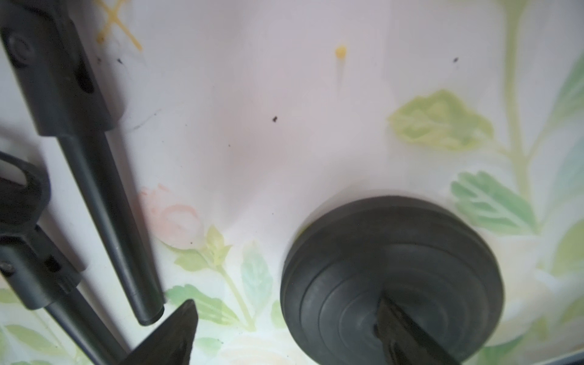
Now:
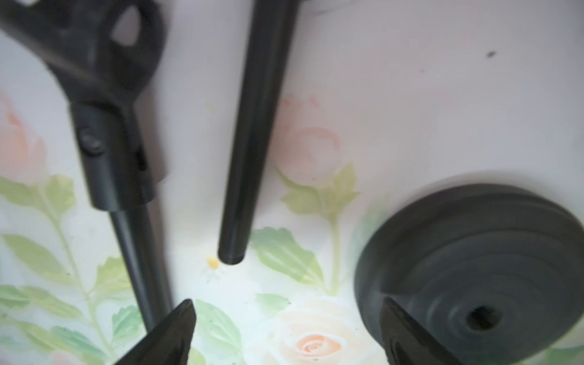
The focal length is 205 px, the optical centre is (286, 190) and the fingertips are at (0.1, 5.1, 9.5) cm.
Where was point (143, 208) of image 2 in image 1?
[73, 295]
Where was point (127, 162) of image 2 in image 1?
[41, 269]
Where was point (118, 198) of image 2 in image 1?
[47, 294]
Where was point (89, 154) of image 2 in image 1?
[8, 274]
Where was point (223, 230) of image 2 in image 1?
[129, 300]
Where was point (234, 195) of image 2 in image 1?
[124, 271]
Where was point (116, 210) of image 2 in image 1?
[48, 303]
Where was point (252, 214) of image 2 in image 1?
[158, 279]
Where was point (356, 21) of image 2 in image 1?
[163, 126]
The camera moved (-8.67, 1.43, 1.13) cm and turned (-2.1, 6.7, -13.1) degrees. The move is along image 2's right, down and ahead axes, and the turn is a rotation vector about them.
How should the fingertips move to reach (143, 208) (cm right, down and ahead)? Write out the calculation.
Match in image 1: (73, 295)
Lens distortion: small
With the camera's turn undone = (73, 295) rotated by (2.1, -6.7, 13.1) degrees = (-1, 240)
Parallax in x = -1 - 143 = -144 px
Pixels from centre = -1 - 286 = -287 px
Depth = (focal length * move right - pixels from centre * move ahead) / parallax = (205 * (-8.67) - (-287) * 1.13) / (-144) = (-1777.35 - (-324.31)) / (-144) = -1453.04 / (-144) = 10.1 cm
Right of the camera = (x - centre x) * depth / focal length = (143 - 286) * 10.1 / 205 = -7.0 cm
Down from the camera = (y - centre y) * depth / focal length = (208 - 190) * 10.1 / 205 = 0.9 cm
From the fingertips = (right, down, depth) - fingertips = (-7.0, 0.9, 10.1) - (0.1, 5.1, 9.5) = (-7.1, -4.2, 0.6) cm
Between the fingers? no
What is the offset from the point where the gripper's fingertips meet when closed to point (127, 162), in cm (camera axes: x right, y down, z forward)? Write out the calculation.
Match in image 1: (41, 269)
Lens distortion: small
With the camera's turn undone = (41, 269) rotated by (2.1, -6.7, 13.1) degrees = (-38, 204)
Parallax in x = -38 - 127 = -165 px
Pixels from centre = -38 - 286 = -324 px
Depth = (focal length * move right - pixels from centre * move ahead) / parallax = (205 * (-8.67) - (-324) * 1.13) / (-165) = (-1777.35 - (-366.12)) / (-165) = -1411.23 / (-165) = 8.6 cm
Right of the camera = (x - centre x) * depth / focal length = (127 - 286) * 8.6 / 205 = -6.7 cm
Down from the camera = (y - centre y) * depth / focal length = (162 - 190) * 8.6 / 205 = -1.2 cm
From the fingertips = (right, down, depth) - fingertips = (-6.7, -1.2, 8.6) - (0.1, 5.1, 9.5) = (-6.8, -6.3, -0.9) cm
Between the fingers? no
